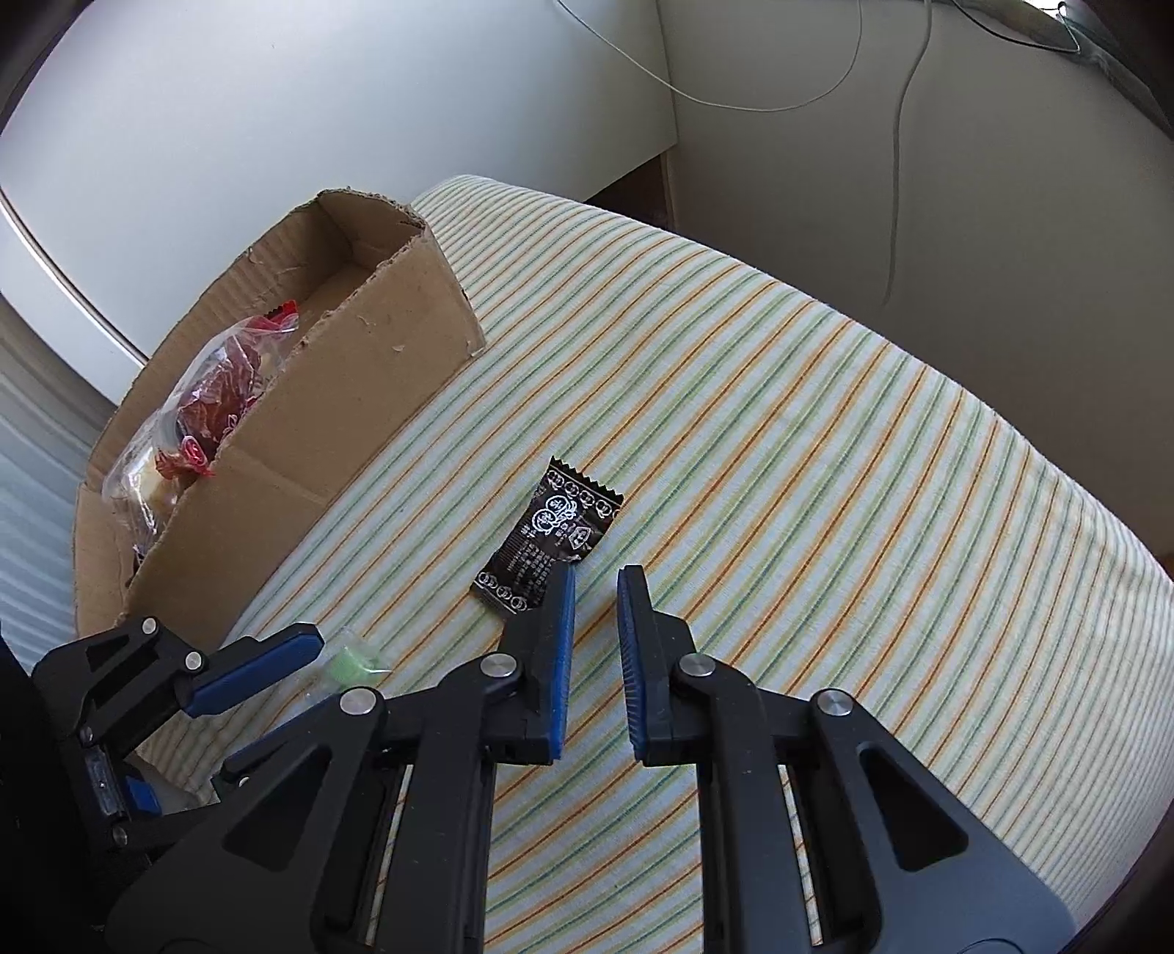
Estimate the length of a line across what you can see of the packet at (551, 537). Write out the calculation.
Actual size: about 5.1 cm
Endpoints: (502, 615), (589, 479)
Size in the image = sqrt((589 - 502)^2 + (615 - 479)^2) = 161 px
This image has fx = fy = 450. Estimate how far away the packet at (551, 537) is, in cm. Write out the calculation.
Distance = focal length * actual size / size in the image = 450 * 5.1 / 161 = 14.3 cm
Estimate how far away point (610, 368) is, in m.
0.169
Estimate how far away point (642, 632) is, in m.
0.090
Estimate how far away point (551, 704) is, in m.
0.069
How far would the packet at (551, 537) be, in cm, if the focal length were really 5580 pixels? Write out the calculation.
Distance = focal length * actual size / size in the image = 5580 * 5.1 / 161 = 176.8 cm
